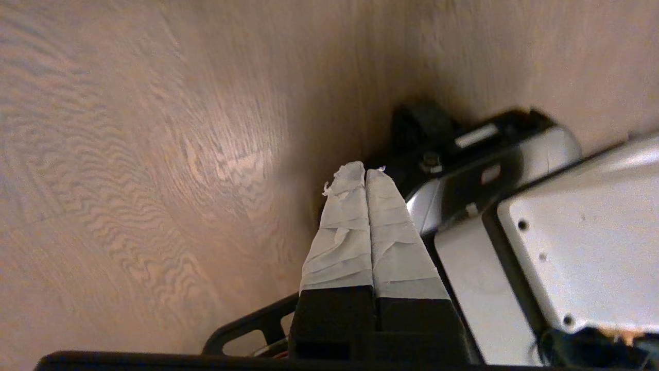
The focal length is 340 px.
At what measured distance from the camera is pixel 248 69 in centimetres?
51.2

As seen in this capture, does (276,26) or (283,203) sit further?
(283,203)

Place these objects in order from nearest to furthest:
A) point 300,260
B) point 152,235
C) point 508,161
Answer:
point 508,161
point 152,235
point 300,260

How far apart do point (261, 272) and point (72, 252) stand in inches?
14.41

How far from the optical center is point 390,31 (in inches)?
22.35

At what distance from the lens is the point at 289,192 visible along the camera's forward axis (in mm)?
682

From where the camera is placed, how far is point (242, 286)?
2.596ft

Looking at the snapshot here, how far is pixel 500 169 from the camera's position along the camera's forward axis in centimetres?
48.0

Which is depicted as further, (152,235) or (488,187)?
(152,235)

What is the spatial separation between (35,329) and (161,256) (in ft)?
0.936

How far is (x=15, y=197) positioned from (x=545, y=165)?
79.0 centimetres

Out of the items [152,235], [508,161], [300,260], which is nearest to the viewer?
[508,161]

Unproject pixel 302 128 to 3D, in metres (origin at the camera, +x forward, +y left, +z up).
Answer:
(0.604, 0.048, 0.111)

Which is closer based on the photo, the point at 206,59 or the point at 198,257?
the point at 206,59

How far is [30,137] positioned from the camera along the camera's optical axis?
45.7 cm

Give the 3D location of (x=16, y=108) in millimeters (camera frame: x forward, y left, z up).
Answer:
(431, 406, 105)

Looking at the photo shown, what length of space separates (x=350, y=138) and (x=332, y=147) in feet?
0.132

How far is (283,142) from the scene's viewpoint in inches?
24.01

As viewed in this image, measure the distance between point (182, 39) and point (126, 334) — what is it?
0.661 metres

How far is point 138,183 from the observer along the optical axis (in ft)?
1.819

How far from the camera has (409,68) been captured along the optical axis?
0.622m

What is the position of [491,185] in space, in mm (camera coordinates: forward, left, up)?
(488, -238, 6)

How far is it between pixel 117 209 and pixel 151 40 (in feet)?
0.957
